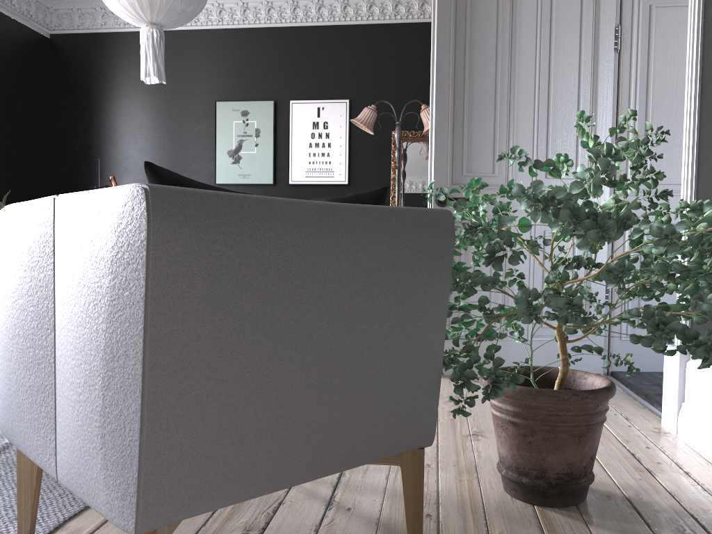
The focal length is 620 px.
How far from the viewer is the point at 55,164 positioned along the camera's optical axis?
8328mm

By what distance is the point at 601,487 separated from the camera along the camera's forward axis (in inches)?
73.8

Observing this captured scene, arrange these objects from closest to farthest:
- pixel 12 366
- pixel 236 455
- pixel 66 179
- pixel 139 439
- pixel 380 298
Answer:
pixel 139 439, pixel 236 455, pixel 380 298, pixel 12 366, pixel 66 179

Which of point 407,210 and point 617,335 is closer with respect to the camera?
point 407,210

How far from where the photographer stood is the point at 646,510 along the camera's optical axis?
5.61 feet

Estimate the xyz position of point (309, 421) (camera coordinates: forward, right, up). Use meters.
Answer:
(1.13, -0.08, -0.26)

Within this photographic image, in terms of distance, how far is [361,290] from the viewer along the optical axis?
116 cm

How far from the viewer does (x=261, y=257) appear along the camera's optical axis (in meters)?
1.01

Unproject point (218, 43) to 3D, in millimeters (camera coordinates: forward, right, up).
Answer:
(7958, -1773, 3045)

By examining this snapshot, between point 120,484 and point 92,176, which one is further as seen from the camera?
point 92,176

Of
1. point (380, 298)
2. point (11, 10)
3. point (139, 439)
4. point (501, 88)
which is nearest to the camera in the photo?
point (139, 439)

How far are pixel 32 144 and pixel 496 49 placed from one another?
671 centimetres

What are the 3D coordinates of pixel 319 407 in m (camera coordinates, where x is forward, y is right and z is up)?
(1.14, -0.07, -0.24)

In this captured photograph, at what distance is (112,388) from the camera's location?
3.17 ft

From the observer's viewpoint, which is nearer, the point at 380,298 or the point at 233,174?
the point at 380,298

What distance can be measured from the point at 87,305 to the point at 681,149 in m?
3.54

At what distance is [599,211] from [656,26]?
2.81m

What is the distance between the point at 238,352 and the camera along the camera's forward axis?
1003 mm

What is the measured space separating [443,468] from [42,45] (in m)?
8.38

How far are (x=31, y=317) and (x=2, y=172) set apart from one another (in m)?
7.29

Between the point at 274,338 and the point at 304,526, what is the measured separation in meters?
0.76

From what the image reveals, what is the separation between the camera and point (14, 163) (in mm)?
7630

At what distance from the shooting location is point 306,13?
25.4ft
